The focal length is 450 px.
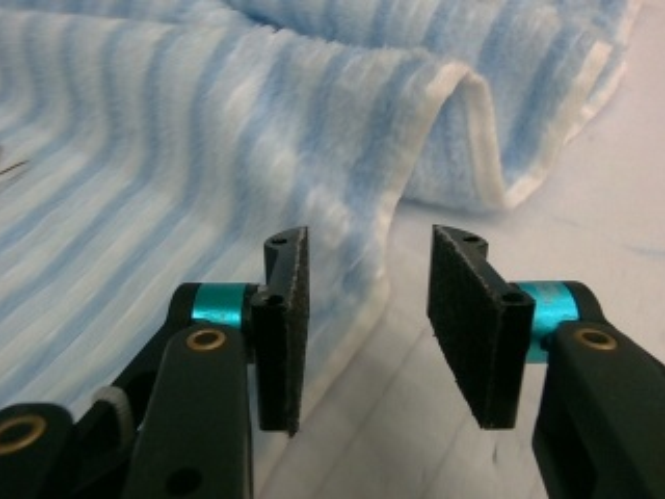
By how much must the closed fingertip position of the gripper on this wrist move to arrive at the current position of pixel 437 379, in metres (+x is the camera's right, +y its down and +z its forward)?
(0.020, 0.025, 0.004)

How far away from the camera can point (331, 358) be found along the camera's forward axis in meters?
0.12

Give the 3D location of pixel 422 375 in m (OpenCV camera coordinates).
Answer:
(0.023, 0.032, 0.117)

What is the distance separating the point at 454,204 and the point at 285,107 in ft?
0.20

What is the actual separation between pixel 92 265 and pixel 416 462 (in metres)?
0.10

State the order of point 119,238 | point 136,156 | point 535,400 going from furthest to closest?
point 136,156
point 119,238
point 535,400

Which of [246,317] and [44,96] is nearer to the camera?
[246,317]

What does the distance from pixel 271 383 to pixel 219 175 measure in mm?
71

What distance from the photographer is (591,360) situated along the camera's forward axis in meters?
0.06

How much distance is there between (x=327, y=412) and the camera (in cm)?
11.0

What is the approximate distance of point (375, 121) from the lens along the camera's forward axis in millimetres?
113

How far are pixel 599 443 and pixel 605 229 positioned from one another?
0.11 metres

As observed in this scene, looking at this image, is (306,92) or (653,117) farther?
(653,117)

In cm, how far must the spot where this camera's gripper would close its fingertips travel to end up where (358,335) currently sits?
1.4

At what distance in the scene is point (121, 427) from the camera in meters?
0.06

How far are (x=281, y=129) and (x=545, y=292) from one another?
0.272ft

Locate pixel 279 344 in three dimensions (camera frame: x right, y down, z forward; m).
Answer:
(-0.008, 0.015, 0.070)

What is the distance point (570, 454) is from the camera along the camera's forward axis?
0.06 meters

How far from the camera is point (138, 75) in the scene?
145 mm

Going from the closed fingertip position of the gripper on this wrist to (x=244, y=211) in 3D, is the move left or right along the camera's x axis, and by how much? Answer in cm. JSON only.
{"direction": "left", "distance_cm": 3.0}

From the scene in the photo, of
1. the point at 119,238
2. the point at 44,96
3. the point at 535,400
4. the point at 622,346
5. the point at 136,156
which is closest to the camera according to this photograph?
the point at 622,346

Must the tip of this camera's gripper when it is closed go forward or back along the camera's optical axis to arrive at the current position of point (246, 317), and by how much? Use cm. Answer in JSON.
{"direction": "back", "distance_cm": 3.9}

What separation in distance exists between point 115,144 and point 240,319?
100 millimetres

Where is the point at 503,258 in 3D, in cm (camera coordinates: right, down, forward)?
(5.2, 0.3, 13.7)

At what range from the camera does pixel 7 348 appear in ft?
0.38

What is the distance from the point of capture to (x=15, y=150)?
15.4 cm

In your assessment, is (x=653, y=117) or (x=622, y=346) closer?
(x=622, y=346)
